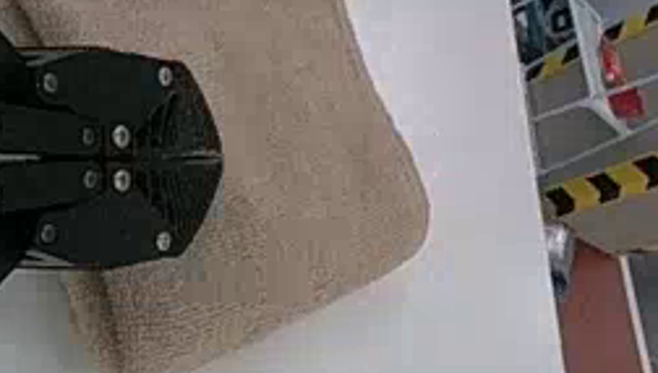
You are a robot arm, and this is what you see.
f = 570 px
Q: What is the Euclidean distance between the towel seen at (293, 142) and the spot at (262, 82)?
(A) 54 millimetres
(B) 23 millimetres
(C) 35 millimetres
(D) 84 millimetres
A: C
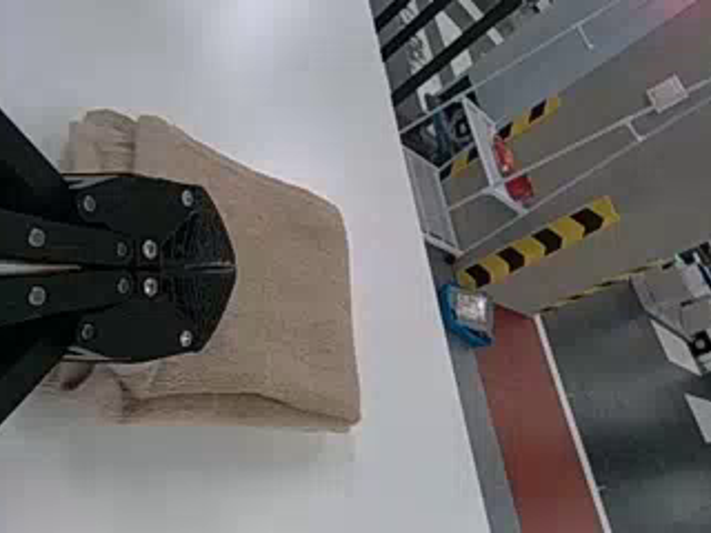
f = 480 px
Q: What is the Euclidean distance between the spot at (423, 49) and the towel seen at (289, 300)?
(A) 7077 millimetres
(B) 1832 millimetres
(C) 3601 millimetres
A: C
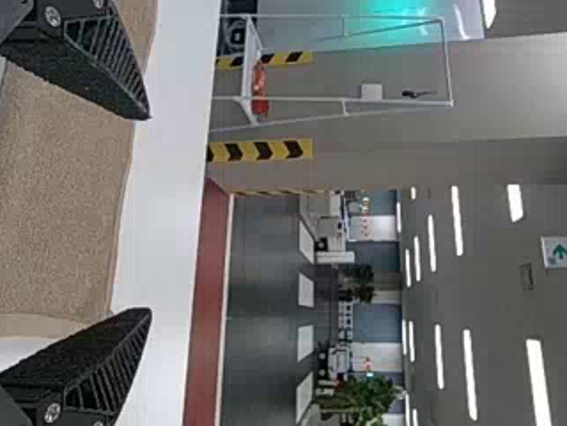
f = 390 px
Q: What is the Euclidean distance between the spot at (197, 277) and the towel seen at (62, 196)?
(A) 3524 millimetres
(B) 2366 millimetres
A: B
